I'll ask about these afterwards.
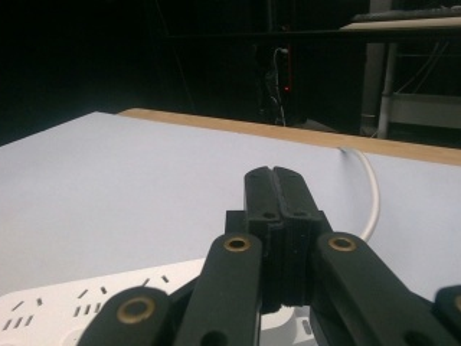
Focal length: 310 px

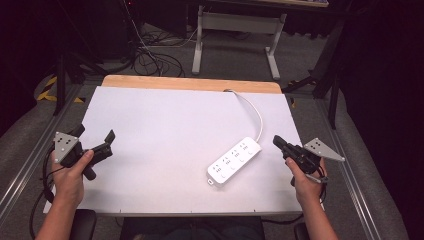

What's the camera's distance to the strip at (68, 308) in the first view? 0.206 metres
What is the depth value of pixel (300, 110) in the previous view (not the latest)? 2.212 metres
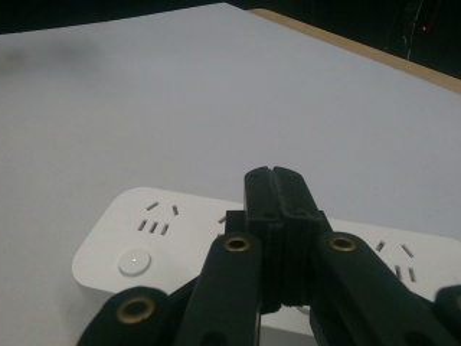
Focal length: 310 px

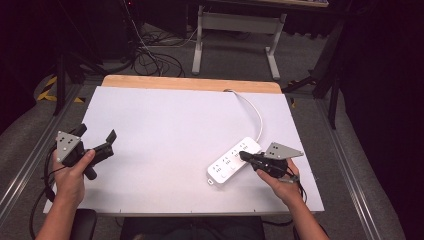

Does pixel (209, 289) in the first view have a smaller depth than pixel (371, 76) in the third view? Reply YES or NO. YES
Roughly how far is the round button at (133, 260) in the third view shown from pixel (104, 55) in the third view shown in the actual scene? 0.355 metres
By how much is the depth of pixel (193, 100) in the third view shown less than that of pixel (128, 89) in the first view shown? 0.880 metres
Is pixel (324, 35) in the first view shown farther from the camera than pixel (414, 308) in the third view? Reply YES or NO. YES
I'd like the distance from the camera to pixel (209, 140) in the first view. 0.519 metres
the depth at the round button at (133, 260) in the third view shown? 0.153 metres
